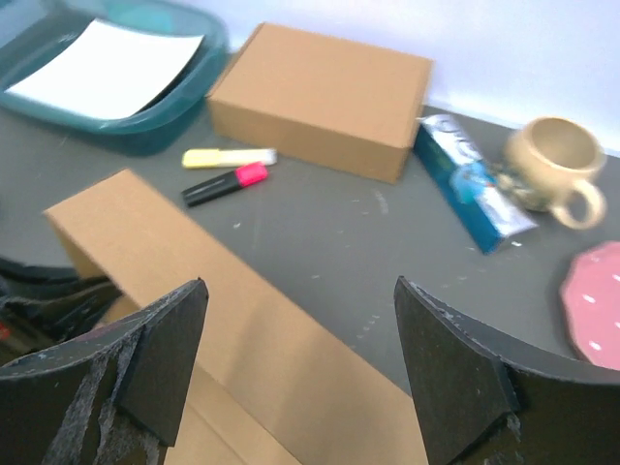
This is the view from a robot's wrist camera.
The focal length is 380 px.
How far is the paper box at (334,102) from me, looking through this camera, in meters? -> 0.479 meters.
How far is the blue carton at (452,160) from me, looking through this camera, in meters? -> 0.462 meters.
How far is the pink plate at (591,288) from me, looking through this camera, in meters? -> 0.410 meters.
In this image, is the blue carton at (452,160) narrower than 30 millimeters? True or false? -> False
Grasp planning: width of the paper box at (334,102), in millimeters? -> 260 millimeters wide.
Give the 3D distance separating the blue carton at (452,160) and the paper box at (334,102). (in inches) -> Straight line: 6.4 inches.
